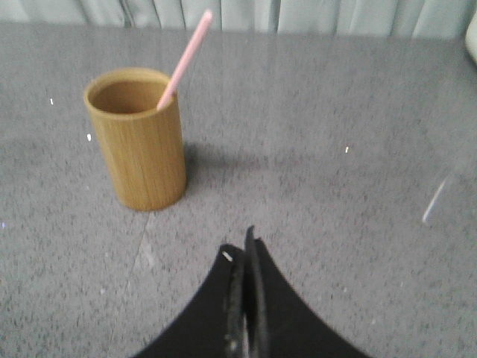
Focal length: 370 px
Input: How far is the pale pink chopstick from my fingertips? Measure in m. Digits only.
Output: 0.225
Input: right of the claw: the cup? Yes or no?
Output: No.
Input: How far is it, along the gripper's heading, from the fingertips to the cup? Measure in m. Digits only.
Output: 0.215
